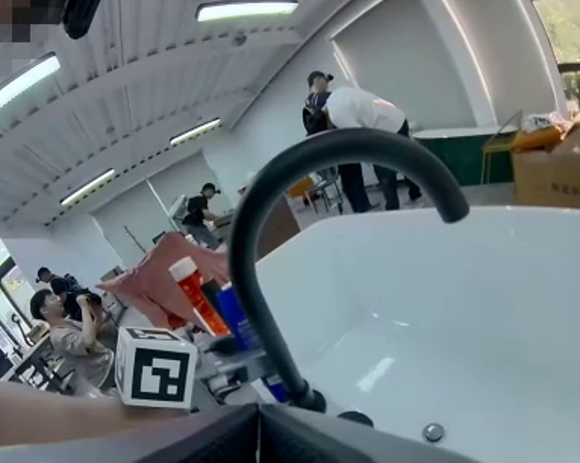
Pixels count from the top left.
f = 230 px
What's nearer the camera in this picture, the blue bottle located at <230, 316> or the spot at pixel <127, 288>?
It's the blue bottle located at <230, 316>.
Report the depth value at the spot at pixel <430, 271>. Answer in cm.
Looks like 71.9 cm.
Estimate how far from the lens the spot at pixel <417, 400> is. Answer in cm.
Depth: 55.3 cm.
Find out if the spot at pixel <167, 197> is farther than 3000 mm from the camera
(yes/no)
yes
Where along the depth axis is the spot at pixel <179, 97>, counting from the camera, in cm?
358.9 cm from the camera.
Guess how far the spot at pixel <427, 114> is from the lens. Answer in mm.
The camera is 3031 mm from the spot at pixel <427, 114>.
